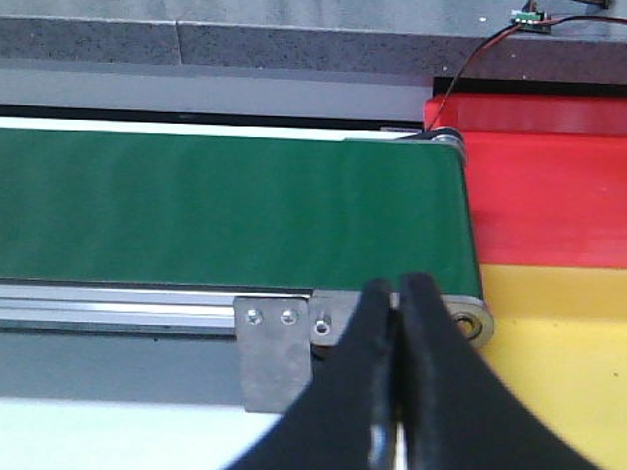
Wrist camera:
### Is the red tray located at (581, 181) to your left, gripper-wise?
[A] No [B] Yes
[A]

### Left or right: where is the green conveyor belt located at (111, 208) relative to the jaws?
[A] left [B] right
[A]

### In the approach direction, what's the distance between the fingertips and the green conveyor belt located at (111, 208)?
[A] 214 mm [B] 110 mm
[A]

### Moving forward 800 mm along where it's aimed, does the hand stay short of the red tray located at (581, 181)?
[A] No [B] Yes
[A]

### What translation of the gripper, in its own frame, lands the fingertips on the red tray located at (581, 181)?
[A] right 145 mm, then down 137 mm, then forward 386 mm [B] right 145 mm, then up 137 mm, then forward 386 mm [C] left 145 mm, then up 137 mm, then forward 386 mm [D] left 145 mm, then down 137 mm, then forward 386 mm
[A]

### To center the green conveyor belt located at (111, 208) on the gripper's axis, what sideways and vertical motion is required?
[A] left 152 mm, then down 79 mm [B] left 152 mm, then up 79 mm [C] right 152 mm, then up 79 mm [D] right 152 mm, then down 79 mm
[A]

